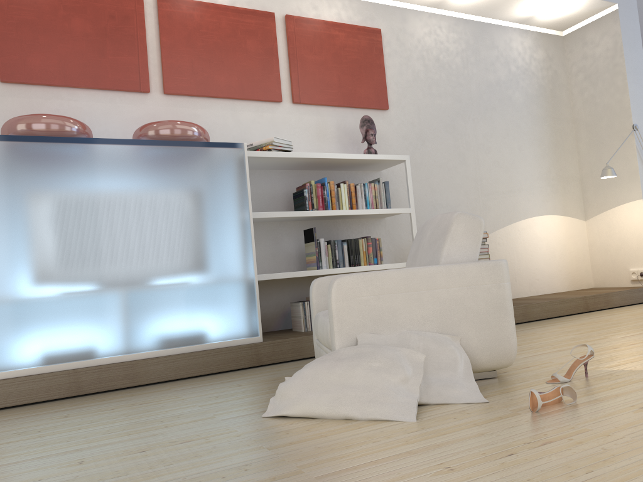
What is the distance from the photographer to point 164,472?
1.76m

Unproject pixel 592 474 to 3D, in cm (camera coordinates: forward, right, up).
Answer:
(145, 70, -61)

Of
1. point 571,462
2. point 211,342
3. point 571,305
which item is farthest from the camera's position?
point 571,305

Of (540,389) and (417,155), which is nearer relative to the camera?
(540,389)

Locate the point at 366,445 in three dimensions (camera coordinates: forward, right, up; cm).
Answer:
(186, 15, -68)

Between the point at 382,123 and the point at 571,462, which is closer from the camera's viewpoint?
the point at 571,462

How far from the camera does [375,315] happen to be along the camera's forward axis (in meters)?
2.56

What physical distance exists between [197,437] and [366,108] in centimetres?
380

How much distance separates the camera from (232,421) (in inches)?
92.5

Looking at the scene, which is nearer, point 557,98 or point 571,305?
point 571,305

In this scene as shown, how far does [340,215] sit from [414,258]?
4.59ft

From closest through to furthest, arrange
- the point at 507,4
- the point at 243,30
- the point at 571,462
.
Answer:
the point at 571,462
the point at 243,30
the point at 507,4

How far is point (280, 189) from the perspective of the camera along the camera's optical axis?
4.76 m

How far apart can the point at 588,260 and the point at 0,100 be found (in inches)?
238

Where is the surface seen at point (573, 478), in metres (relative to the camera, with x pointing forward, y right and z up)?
(1.43, 0.65, -0.61)

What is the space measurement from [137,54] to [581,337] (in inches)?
151

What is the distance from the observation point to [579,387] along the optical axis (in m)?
2.39

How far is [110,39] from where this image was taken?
4.19 meters

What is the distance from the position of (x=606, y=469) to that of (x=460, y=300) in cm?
120

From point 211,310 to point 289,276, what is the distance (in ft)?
2.43

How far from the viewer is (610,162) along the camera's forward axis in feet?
20.4

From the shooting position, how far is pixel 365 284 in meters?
2.57

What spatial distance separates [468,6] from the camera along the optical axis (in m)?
5.80
